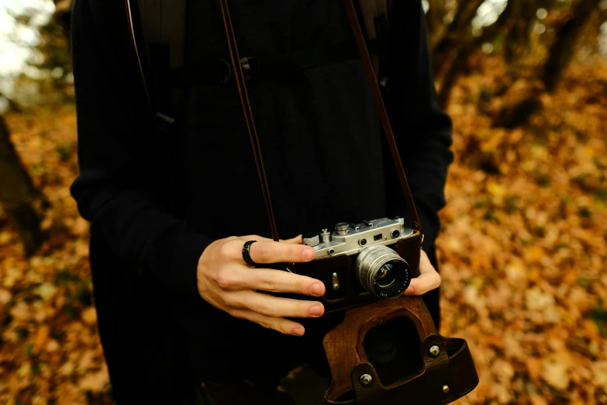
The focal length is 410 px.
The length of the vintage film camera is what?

127 millimeters.

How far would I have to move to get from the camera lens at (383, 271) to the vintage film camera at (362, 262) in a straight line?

22 millimeters.

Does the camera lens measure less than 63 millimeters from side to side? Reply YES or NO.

YES.

